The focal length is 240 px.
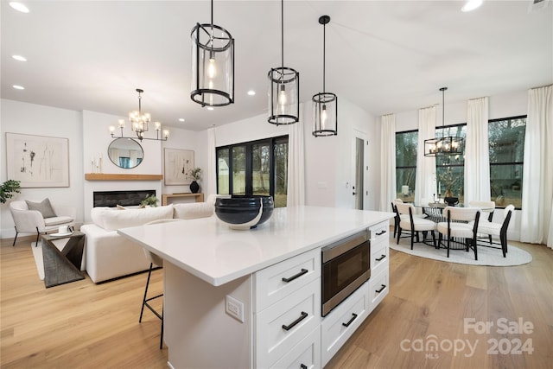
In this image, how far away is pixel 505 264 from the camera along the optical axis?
330 centimetres

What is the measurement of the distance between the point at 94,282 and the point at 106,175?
374 cm

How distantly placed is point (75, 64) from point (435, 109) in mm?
6596

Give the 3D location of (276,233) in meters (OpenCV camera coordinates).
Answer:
(0.00, 0.31, 1.51)

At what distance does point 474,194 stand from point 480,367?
4.23 meters

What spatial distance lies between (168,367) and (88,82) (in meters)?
4.41

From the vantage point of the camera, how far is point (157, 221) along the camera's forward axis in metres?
2.09

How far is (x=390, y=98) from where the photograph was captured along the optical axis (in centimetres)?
479

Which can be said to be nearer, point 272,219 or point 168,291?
point 168,291

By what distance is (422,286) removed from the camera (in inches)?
106

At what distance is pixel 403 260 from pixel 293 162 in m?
2.67

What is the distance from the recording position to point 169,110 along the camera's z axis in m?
5.46

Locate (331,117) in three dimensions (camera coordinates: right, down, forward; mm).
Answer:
(574, -705, 2480)

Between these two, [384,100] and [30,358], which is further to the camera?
[384,100]

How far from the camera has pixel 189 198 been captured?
769 centimetres

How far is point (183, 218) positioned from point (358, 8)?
3165mm

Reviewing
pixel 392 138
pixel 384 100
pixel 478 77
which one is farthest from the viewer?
pixel 392 138

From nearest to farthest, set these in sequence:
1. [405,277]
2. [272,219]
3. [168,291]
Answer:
[168,291] < [272,219] < [405,277]

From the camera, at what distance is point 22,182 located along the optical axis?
4.91 m

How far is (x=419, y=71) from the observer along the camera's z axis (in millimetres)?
3551

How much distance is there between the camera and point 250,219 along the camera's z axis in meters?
1.50

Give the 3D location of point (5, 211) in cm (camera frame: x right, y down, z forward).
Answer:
(-548, 54, 479)

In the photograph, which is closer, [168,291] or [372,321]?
[168,291]
